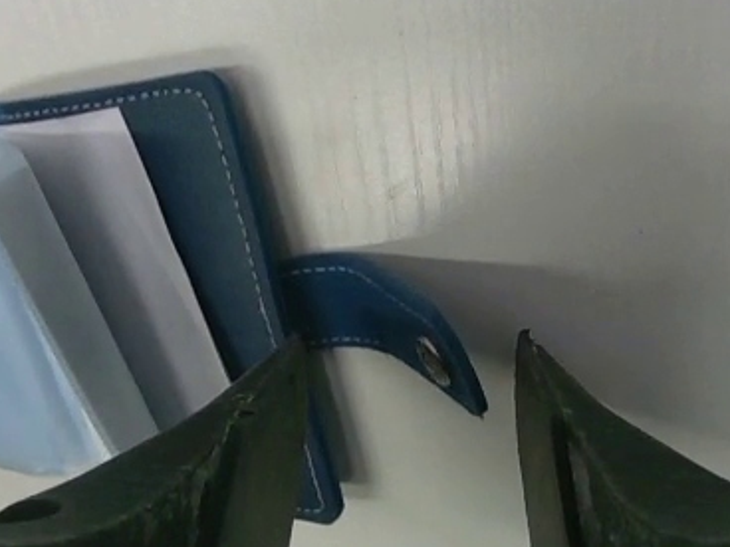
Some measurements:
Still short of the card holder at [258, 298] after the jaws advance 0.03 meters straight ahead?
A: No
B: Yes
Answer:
A
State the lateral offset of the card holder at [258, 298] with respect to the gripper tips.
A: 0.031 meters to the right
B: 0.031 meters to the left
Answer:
B
